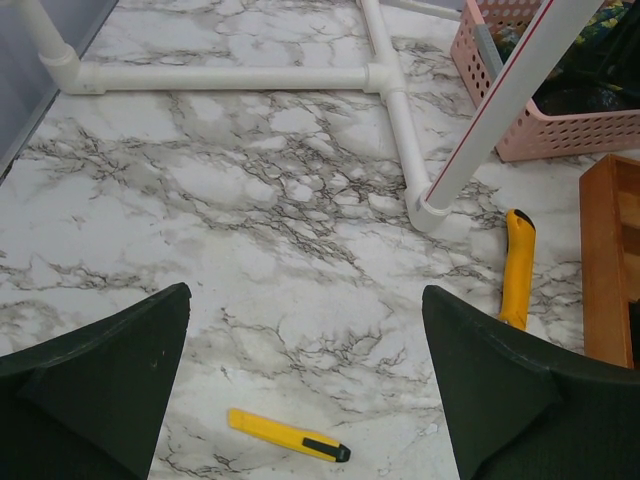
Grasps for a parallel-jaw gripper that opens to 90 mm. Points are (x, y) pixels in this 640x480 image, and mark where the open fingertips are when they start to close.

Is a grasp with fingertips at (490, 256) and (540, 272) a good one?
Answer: Yes

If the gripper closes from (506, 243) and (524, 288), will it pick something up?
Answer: No

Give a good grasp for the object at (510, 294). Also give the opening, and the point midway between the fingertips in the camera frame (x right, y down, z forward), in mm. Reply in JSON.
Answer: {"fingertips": [[491, 263], [537, 275]], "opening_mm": 50, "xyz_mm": [197, 25, 401]}

